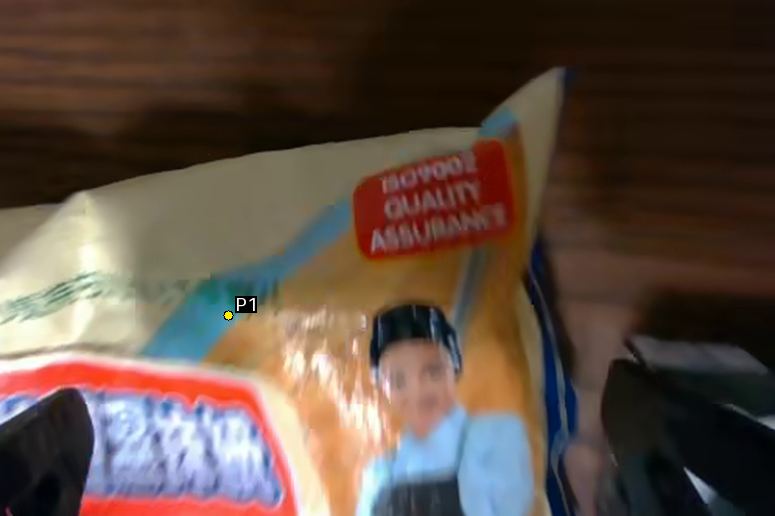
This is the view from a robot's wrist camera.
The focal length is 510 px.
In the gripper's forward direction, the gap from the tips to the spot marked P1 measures 1.1 centimetres.
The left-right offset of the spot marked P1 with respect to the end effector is 2.0 centimetres to the left.
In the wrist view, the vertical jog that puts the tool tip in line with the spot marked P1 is 1.6 centimetres up.
